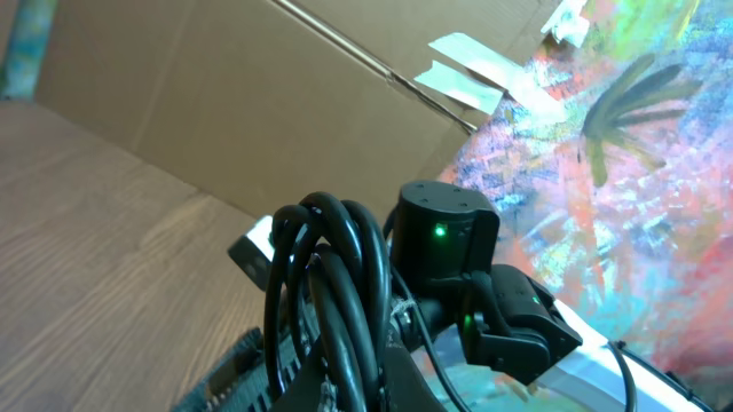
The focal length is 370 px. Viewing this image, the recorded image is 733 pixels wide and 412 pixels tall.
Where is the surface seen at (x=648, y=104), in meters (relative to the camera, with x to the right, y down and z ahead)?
(0.608, -0.221, 0.796)

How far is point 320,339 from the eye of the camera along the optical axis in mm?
76

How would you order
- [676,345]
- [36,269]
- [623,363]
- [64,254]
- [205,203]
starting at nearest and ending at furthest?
[623,363]
[36,269]
[64,254]
[205,203]
[676,345]

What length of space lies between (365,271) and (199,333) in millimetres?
547

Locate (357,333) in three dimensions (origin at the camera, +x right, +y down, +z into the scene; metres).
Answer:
(-0.002, 0.025, 0.074)

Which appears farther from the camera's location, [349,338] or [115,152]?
[115,152]

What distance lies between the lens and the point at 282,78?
749 mm

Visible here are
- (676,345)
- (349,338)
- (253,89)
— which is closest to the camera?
(349,338)

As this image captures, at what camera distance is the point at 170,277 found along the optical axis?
595 mm

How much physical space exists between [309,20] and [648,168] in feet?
2.709

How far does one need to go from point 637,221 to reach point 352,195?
71.3 centimetres

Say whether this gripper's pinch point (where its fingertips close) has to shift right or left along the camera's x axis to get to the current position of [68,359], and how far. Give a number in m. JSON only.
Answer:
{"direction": "left", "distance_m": 0.340}

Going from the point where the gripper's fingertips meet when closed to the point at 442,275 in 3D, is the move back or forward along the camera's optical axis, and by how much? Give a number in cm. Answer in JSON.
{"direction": "forward", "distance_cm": 16.5}

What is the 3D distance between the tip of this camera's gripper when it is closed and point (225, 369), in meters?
0.141

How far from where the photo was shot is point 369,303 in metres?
0.082

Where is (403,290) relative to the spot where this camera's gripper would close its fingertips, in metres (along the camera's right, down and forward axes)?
(0.026, 0.024, 0.164)

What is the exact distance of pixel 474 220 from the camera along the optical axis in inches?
9.93

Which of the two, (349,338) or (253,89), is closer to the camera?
(349,338)

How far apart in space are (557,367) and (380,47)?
63.5 centimetres

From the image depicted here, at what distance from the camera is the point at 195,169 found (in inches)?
32.48

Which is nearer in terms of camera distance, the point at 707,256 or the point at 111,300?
the point at 111,300

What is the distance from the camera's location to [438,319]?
0.890 ft

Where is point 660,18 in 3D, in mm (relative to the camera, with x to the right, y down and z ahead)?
(575, -369, 724)

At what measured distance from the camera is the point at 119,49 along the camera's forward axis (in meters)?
0.717

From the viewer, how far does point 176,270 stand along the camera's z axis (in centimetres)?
61.4

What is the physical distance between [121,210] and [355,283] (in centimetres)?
71.4

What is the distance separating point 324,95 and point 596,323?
980 mm
